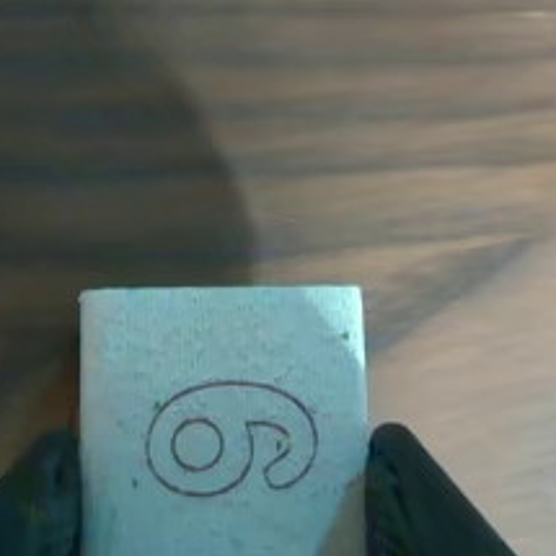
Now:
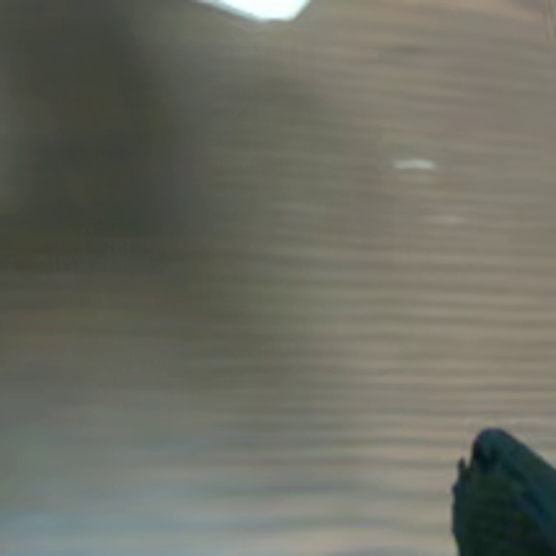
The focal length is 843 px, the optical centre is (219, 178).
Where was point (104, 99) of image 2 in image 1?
out of view
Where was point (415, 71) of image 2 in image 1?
out of view
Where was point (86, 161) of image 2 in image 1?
out of view
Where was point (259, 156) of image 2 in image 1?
out of view
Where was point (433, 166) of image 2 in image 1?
out of view
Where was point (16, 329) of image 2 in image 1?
out of view
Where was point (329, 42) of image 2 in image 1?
out of view
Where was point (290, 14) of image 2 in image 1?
out of view
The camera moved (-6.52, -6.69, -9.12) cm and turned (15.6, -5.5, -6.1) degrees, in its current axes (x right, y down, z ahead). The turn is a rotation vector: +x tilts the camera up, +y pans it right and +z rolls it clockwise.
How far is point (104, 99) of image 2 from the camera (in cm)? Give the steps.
Same point in image 1: out of view, so can't triangulate
Estimated depth ≈ 21.8 cm
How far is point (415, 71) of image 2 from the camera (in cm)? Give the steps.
Same point in image 1: out of view, so can't triangulate
Estimated depth ≈ 25.1 cm
